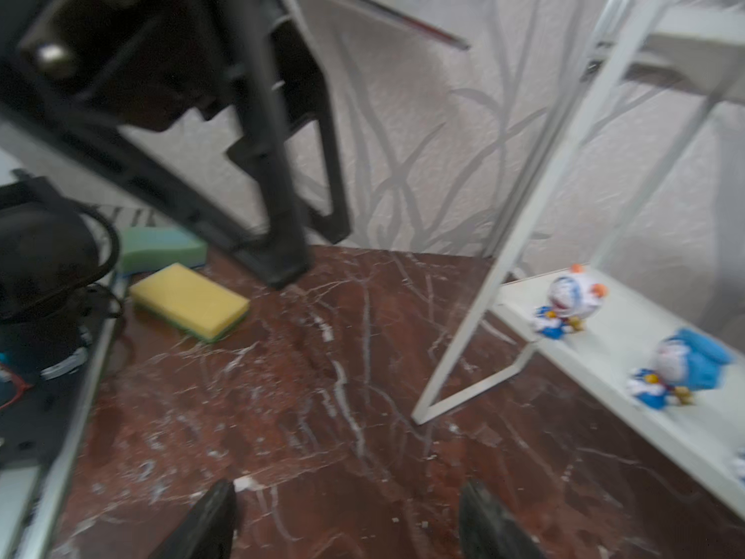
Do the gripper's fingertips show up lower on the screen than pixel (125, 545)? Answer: no
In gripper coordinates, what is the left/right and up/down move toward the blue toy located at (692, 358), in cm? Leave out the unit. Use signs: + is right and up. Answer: (19.3, -2.1)
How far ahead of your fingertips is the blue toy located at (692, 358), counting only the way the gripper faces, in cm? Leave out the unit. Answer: 8.7
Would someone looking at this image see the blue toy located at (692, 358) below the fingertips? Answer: no
